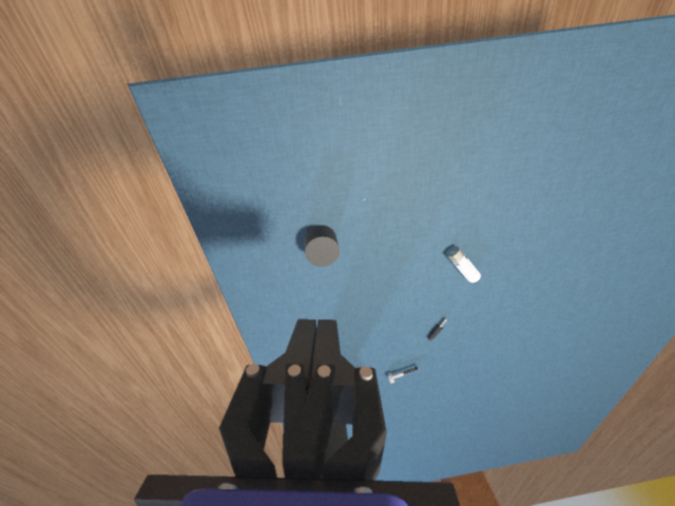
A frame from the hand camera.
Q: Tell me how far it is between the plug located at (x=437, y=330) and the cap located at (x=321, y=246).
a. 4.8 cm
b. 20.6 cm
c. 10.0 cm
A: b
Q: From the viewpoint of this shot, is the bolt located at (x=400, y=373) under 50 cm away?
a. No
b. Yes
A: b
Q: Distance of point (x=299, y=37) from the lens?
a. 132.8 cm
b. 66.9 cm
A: b
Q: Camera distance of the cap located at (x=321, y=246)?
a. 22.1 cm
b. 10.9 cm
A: a
